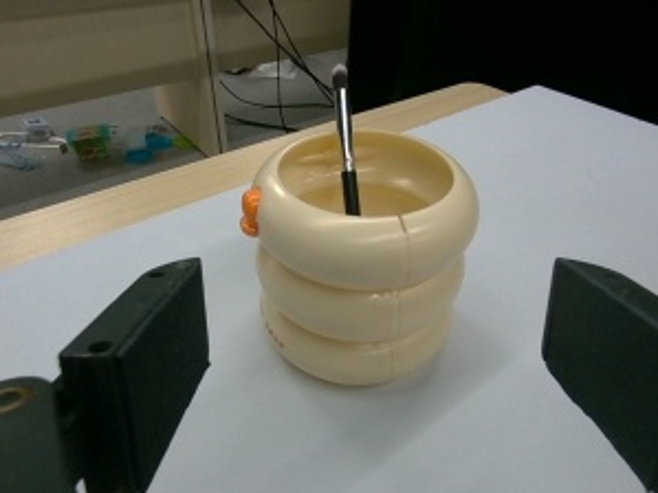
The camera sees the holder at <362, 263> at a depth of 0.183 metres.
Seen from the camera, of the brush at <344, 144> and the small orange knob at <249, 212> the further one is the brush.
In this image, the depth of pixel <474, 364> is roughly 0.254 metres.
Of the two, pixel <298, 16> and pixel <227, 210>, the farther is pixel <298, 16>.
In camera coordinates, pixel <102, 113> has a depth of 2.067 metres.
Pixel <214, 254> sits 0.323 metres from the camera.
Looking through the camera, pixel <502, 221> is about 0.361 metres away.
